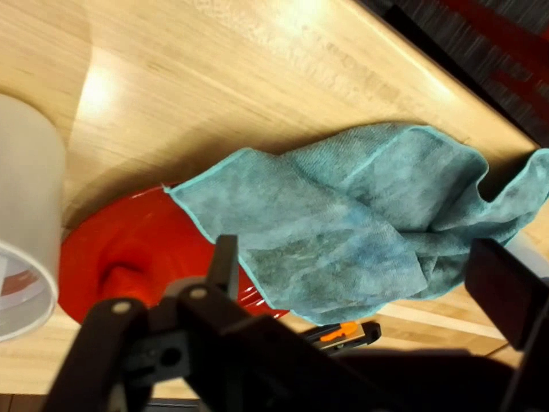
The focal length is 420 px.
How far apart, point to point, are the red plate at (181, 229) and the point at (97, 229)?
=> 0.073 m
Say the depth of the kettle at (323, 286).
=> not in the image
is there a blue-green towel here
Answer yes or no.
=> yes
